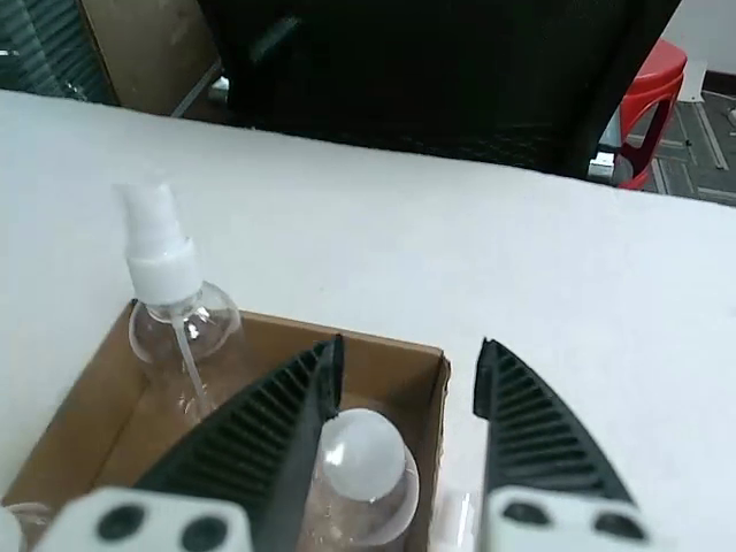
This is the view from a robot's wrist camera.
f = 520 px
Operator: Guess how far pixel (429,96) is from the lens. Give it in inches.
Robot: about 21.2 in
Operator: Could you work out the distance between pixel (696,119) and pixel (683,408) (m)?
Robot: about 1.896 m
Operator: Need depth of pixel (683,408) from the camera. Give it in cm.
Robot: about 28.0 cm
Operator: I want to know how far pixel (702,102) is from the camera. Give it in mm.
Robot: about 1874 mm
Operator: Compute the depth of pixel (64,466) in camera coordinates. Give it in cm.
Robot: about 23.3 cm
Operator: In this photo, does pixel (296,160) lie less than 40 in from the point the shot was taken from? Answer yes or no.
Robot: yes
